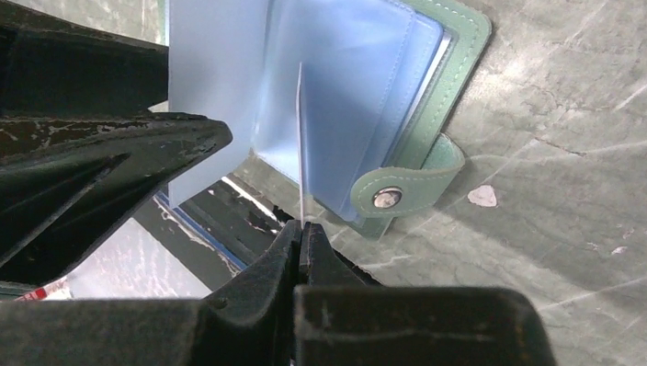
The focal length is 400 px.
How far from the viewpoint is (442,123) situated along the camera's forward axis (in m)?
0.141

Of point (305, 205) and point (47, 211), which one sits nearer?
point (47, 211)

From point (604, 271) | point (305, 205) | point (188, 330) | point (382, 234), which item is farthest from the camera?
point (305, 205)

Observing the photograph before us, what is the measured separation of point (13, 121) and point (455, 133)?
13.1 cm

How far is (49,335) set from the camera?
0.105ft

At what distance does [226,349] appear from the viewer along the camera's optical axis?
0.043m

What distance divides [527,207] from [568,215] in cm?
1.3

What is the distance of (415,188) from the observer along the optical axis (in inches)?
5.01

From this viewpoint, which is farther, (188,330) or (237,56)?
(237,56)

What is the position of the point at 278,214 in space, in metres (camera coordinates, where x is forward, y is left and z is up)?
(0.225, 0.025, -0.018)

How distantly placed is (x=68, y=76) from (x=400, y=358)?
136 mm

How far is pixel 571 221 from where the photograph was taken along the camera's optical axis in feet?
0.428

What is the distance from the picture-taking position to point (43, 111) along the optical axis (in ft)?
0.431

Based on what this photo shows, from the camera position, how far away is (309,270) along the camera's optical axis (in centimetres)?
9.6

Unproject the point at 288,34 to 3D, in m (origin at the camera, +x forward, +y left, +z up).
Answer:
(0.157, 0.014, 0.059)

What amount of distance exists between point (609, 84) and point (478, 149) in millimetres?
42

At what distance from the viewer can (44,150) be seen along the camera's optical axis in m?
0.096

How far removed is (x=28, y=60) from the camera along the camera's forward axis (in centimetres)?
11.4

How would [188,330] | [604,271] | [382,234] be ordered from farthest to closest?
1. [382,234]
2. [604,271]
3. [188,330]

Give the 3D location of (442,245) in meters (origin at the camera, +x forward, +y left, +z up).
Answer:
(0.166, -0.049, -0.026)

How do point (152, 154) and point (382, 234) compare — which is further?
point (382, 234)

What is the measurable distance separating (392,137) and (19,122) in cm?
11.4

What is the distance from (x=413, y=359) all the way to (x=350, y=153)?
5.33 inches
